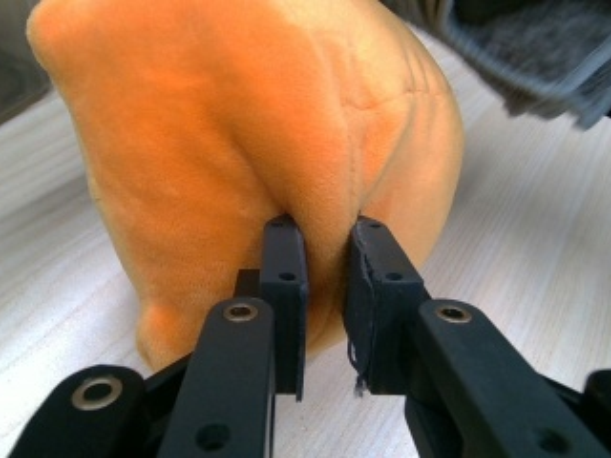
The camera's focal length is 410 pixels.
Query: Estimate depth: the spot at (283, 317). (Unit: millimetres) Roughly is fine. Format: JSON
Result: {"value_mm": 73}
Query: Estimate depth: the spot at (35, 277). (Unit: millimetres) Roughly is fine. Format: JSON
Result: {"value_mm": 155}
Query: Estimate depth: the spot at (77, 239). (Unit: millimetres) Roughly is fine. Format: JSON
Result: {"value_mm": 170}
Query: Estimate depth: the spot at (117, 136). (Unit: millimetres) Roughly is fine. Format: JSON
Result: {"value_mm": 89}
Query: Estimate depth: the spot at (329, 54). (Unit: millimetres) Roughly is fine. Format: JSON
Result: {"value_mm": 83}
